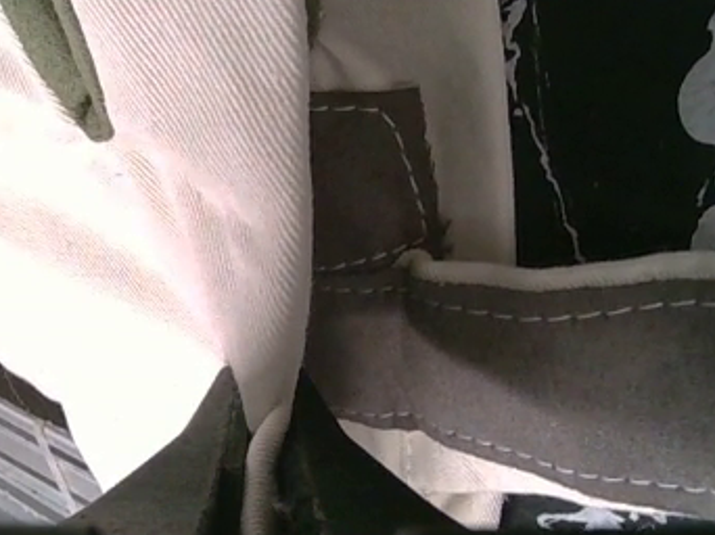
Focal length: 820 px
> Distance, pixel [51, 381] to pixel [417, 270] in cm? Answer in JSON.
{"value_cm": 10.2}
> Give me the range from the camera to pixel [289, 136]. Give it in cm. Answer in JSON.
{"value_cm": 10.7}
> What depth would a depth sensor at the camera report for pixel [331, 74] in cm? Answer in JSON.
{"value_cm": 13.0}
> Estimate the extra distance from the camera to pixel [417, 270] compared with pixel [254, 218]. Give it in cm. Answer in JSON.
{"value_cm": 2.6}
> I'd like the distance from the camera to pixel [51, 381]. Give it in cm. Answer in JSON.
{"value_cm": 19.2}
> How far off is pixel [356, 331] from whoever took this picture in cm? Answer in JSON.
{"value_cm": 15.2}
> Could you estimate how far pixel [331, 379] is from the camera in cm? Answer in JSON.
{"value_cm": 16.1}
